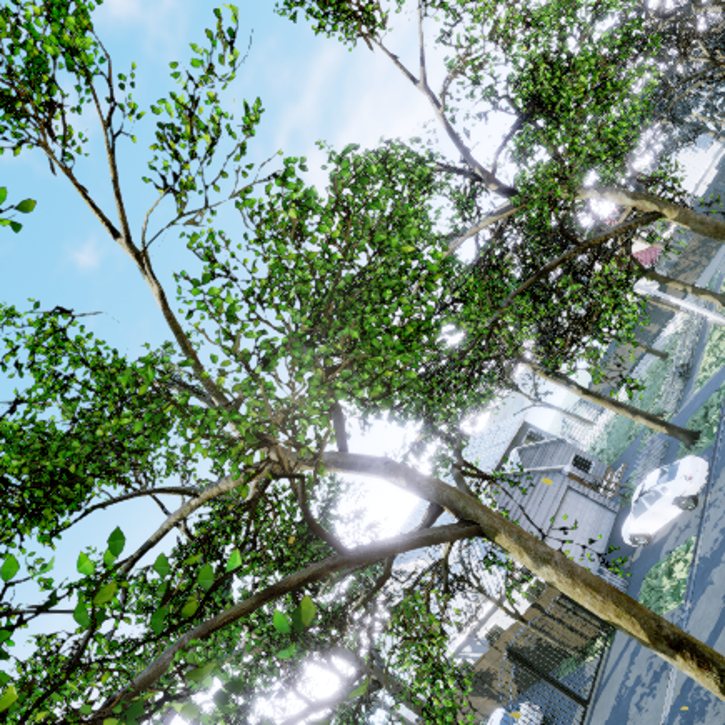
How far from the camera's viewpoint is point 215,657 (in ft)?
25.6

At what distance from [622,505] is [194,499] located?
2533 centimetres

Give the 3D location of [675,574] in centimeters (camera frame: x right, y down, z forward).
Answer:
(1007, 706, 1854)

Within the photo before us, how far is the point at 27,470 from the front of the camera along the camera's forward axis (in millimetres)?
6469

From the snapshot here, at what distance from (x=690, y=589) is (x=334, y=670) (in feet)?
74.2

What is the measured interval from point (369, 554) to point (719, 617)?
11959mm

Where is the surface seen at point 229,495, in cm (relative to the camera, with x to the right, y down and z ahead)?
(-372, 369, 1399)

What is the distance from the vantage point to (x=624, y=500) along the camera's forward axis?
28.0m

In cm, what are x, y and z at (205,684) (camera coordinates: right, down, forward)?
(-120, 243, 373)

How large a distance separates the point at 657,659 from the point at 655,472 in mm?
7738

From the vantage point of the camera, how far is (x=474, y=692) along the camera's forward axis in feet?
92.1

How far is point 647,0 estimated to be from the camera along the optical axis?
55.2m

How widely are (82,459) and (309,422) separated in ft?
12.7

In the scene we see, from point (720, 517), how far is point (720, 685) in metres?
13.5

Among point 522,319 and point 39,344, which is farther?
point 522,319

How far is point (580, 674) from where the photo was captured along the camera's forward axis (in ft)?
67.1

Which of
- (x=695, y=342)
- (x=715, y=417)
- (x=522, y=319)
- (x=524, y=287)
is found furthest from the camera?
(x=695, y=342)

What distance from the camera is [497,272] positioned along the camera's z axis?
1788 centimetres

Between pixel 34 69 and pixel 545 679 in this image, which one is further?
pixel 545 679

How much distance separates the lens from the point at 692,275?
53.3 m

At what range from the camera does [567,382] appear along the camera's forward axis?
85.0 feet

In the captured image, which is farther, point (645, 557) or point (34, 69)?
point (645, 557)

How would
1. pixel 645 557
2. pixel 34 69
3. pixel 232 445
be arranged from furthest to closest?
pixel 645 557, pixel 34 69, pixel 232 445
